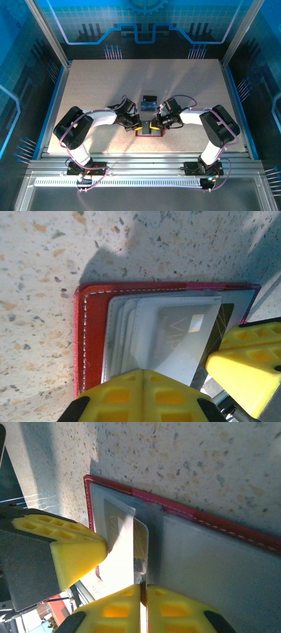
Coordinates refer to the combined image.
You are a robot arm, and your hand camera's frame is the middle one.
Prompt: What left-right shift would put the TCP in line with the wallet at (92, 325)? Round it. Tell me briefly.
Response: Should be 2 cm left.

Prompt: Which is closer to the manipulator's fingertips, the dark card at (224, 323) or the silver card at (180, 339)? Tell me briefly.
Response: closer: the silver card

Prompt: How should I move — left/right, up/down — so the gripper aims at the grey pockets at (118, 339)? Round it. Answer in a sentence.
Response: Shift it 1 cm left and 3 cm up.

